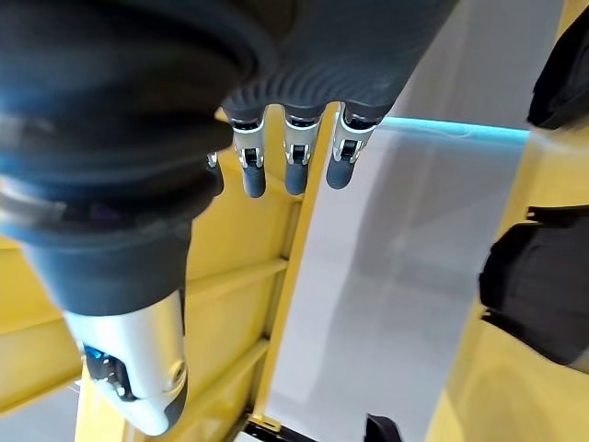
Do you think the spot at pixel (x=509, y=401) or the spot at pixel (x=575, y=284) is closer to the camera?
Answer:
the spot at pixel (x=575, y=284)
Less than 120 millimetres between the lens and the spot at pixel (x=352, y=16)? Return a boolean.
Answer:
true
From the camera, how far is the spot at pixel (x=367, y=323) in mm?
Answer:
~715 millimetres
what depth is the spot at pixel (x=393, y=322) at
I need it in mm.
Answer:
~691 millimetres
Which has the larger distance to the camera, the spot at pixel (x=409, y=215) or the spot at pixel (x=167, y=394)?
Answer:
the spot at pixel (x=409, y=215)
Quick check: how far is the spot at pixel (x=367, y=323) from the spot at pixel (x=509, y=401) in mm?
Answer:
~439 millimetres
From the spot at pixel (x=352, y=16), how far is the spot at pixel (x=575, y=284) in mm?
Answer:
~268 millimetres
